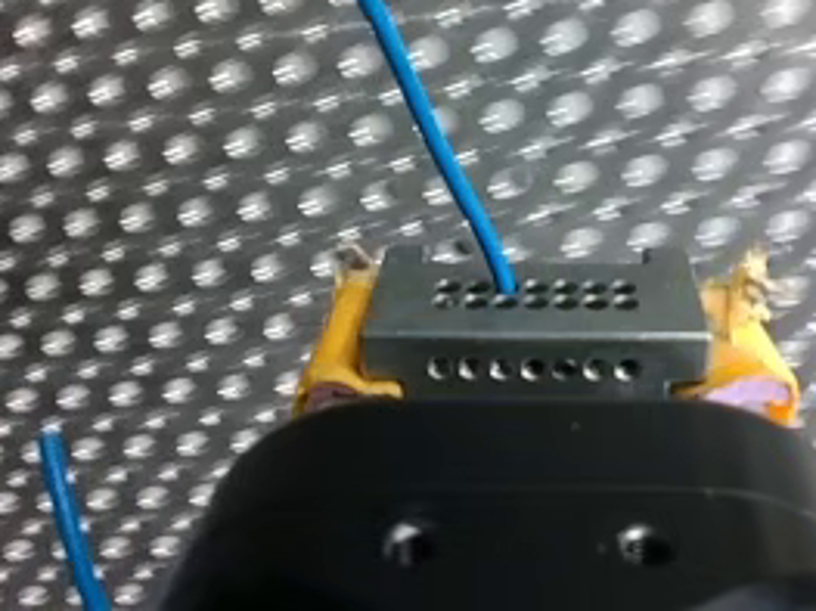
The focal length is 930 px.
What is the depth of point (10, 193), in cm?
30.2
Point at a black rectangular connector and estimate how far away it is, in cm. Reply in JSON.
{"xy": [600, 333], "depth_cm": 11.2}
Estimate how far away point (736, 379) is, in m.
0.12
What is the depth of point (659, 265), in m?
0.12
